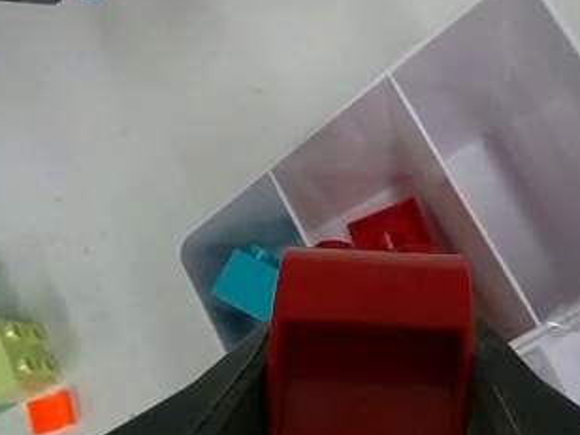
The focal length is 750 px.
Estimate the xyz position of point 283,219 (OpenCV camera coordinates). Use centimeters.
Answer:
(-0.2, 0.1, 29.6)

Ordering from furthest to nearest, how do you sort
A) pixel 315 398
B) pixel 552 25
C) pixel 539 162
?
pixel 539 162
pixel 552 25
pixel 315 398

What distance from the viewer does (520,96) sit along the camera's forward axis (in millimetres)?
270

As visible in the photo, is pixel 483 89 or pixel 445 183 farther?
pixel 483 89

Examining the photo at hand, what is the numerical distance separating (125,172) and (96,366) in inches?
3.64

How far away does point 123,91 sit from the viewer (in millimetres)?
384

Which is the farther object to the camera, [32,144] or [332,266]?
[32,144]

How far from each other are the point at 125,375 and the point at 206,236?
10.3 cm

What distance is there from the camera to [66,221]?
375 millimetres

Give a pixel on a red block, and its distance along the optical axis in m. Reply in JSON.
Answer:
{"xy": [370, 375], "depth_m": 0.119}

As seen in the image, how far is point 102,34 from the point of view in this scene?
0.39 m

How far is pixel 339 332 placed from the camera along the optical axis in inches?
4.71

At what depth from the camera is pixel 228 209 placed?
0.902 feet

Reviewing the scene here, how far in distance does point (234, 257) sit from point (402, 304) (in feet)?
0.54

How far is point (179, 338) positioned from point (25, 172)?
0.378ft

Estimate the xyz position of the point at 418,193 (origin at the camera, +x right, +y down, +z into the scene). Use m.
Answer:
(0.056, -0.011, 0.321)

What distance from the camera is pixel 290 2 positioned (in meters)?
0.38

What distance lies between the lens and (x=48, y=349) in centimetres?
36.2
